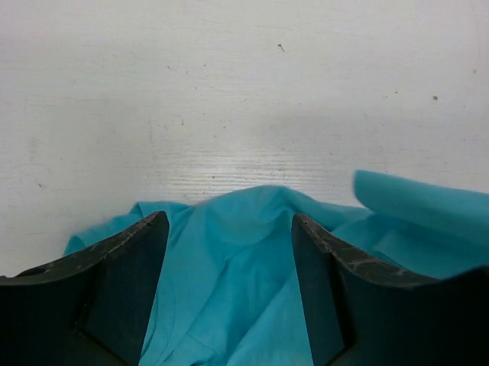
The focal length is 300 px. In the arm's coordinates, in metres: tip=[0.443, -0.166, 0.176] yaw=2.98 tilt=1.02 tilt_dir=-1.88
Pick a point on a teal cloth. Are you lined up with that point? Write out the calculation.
Teal cloth: pixel (229, 259)
Spot straight below the gripper: (199, 219)
Offset right in the image ≈ 0.032 m
Offset up in the image ≈ -0.040 m
Image right, in the arm's axes = (cos(yaw), sin(yaw)) = (cos(2.98), sin(2.98)) = (-0.987, 0.161)
Image up, in the arm's axes = (-sin(yaw), cos(yaw)) = (-0.161, -0.987)
Move = offset right · image right + offset up · image up = 0.032 · (-0.987, 0.161) + (-0.040) · (-0.161, -0.987) = (-0.025, 0.045) m
Target = tip + move = (0.443, -0.166) + (-0.025, 0.045) = (0.418, -0.121) m
Length of the move = √((-0.025)² + 0.045²) = 0.051 m
Lined up (within 0.02 m)? 0.051 ≥ 0.02, so no
